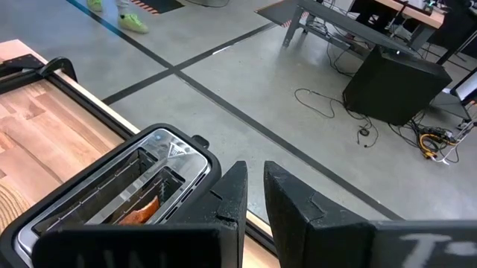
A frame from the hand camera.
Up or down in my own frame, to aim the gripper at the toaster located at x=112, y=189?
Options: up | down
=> down
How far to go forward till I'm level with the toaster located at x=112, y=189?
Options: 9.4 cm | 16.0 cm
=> 16.0 cm
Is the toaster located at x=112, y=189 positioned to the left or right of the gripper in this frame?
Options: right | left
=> left
